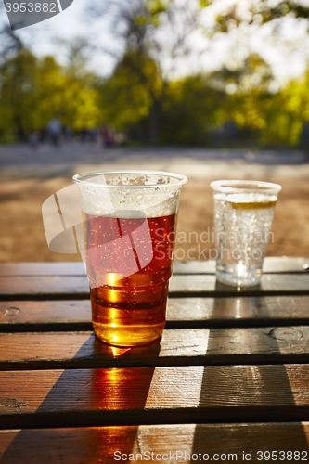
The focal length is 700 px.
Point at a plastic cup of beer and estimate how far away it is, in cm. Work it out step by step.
Position in the image: (129, 251)
Endpoints: (127, 345), (129, 171)
Apparent size = √((129 − 127)² + (345 − 171)²) = 174 px
Physical size ≈ 13.9 cm
Depth = focal length × physical size ÷ apparent size = 700 × 13.9 ÷ 174 = 55.9 cm
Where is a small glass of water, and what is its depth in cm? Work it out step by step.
Position in the image: (242, 228)
Endpoints: (237, 286), (247, 180)
Apparent size = √((247 − 237)² + (286 − 180)²) = 106 px
Physical size ≈ 11.1 cm
Depth = focal length × physical size ÷ apparent size = 700 × 11.1 ÷ 106 = 73.3 cm
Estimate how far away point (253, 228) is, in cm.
73.4
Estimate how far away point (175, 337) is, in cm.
58.8
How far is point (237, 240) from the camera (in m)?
0.740
